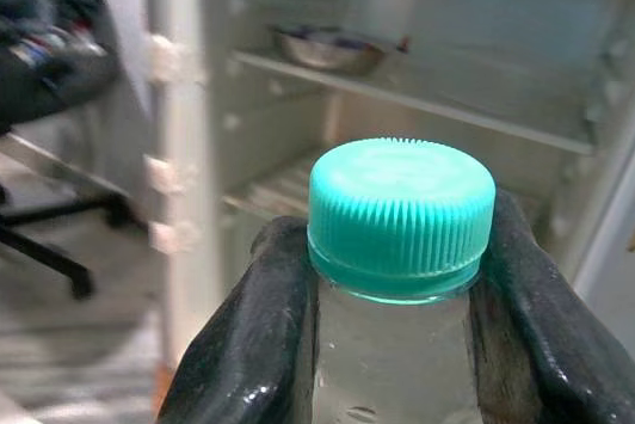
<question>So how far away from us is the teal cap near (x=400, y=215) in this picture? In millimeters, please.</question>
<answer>64 mm</answer>
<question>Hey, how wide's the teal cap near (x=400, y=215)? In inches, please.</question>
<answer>1.1 in</answer>
